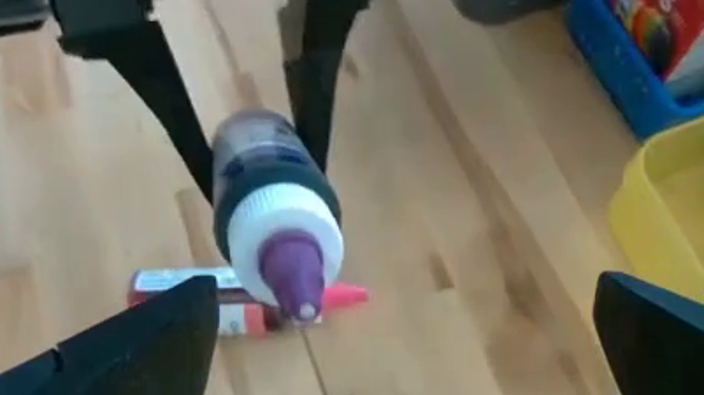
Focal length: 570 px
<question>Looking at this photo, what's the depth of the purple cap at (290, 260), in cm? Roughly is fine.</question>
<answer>Its depth is about 13cm.</answer>
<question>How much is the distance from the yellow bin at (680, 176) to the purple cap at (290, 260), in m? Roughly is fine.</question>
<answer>Somewhere around 0.29m.</answer>
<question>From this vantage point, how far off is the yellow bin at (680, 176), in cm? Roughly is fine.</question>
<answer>34cm from the camera.</answer>
